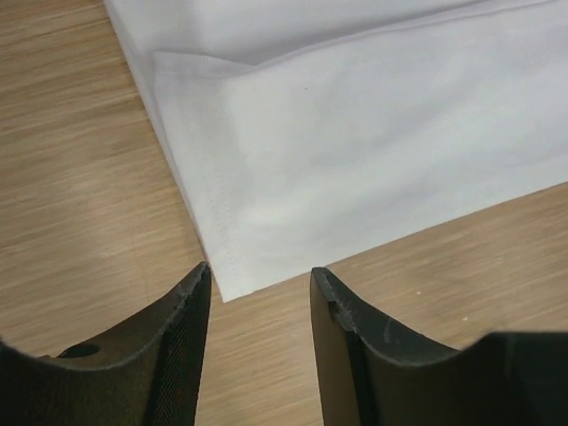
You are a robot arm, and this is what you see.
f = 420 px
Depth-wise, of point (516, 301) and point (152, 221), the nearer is point (152, 221).
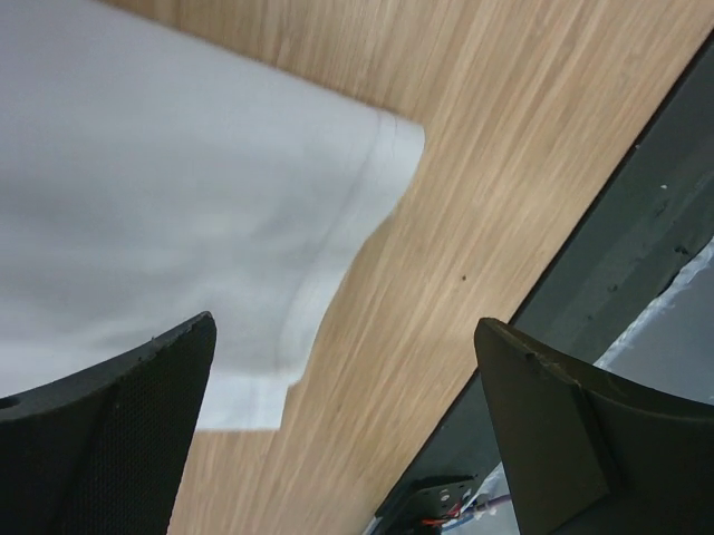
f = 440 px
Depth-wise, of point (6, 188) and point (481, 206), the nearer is point (6, 188).
